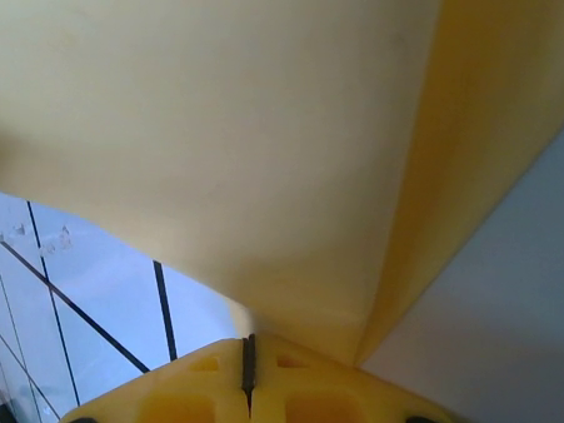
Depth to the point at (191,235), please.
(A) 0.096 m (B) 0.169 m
A
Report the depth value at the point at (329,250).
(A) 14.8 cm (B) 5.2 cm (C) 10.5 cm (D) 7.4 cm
D
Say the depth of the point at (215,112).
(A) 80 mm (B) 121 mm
A
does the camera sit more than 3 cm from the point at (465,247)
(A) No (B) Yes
B
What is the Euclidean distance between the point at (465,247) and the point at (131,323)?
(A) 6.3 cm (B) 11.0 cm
B
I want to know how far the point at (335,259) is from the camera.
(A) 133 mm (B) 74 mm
B
